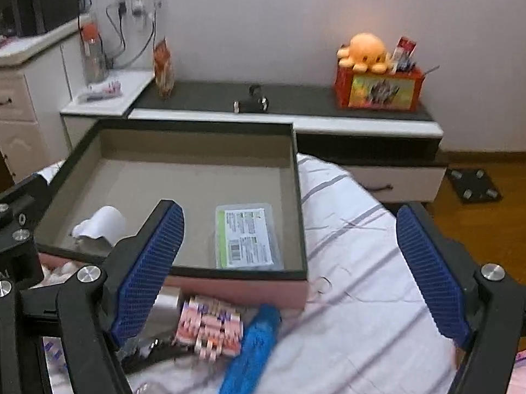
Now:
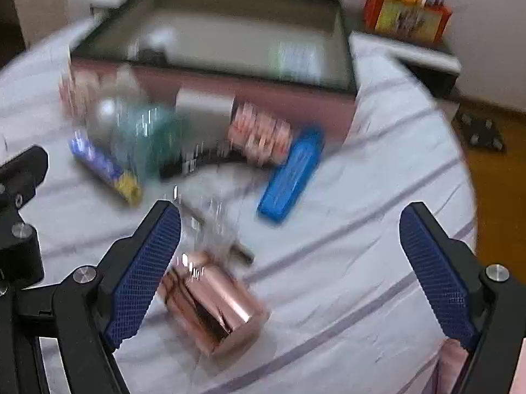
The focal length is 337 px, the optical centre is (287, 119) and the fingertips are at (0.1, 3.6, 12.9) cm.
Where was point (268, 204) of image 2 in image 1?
out of view
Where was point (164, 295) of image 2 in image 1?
out of view
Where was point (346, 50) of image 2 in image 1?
[297, 207]
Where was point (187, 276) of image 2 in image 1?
out of view
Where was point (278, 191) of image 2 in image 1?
[234, 383]
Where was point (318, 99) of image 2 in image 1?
[266, 288]
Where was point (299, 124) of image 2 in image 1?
[252, 307]
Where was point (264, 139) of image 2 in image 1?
[211, 341]
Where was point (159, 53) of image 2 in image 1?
[99, 241]
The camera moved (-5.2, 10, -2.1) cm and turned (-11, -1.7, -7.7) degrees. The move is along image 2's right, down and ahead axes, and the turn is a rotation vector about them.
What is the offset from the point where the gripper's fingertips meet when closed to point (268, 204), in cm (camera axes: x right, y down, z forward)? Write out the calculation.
In image 1: out of view, so can't triangulate
Depth ≈ 24.1 cm
Right of the camera = (x − centre x) × depth ÷ focal length = (268 − 287) × 24.1 ÷ 337 = -1.4 cm
Down from the camera = (y − centre y) × depth ÷ focal length = (204 − 119) × 24.1 ÷ 337 = 6.1 cm
From the fingertips = (right, down, depth) − fingertips = (-1.4, 6.1, 24.1) − (0.1, 3.6, 12.9) = (-1.5, 2.5, 11.2) cm
Between the fingers? no
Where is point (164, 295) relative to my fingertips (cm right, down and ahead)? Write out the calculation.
In image 1: out of view, so can't triangulate
Depth ≈ 16.2 cm
Right of the camera ≈ -6.9 cm
Down from the camera ≈ 9.9 cm
From the fingertips = (right, down, depth) − fingertips = (-6.9, 9.9, 16.2) − (0.1, 3.6, 12.9) = (-7.0, 6.3, 3.3) cm
Between the fingers? no
